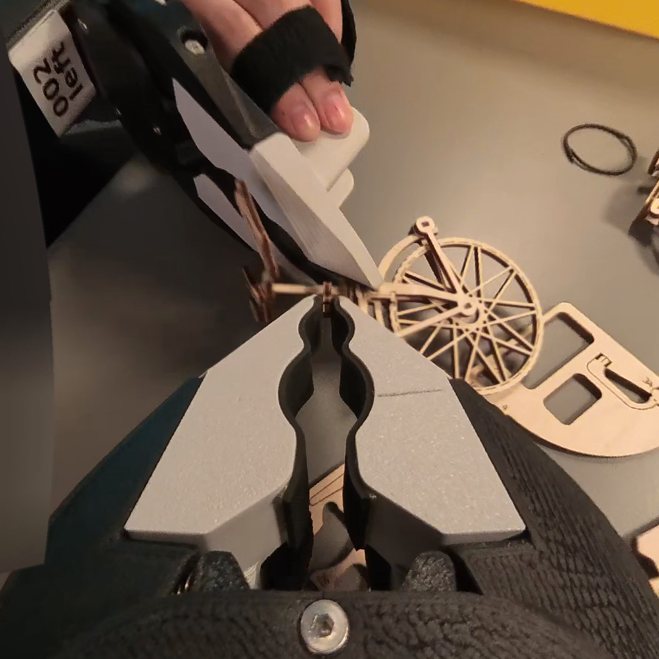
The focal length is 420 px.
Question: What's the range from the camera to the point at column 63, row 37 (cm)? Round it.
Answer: 17 cm

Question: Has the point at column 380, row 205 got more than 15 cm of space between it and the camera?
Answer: Yep

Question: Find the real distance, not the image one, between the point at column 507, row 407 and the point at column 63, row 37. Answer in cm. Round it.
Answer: 23 cm

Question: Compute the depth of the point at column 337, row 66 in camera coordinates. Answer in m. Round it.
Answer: 0.16 m

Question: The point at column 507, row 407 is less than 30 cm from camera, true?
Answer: Yep

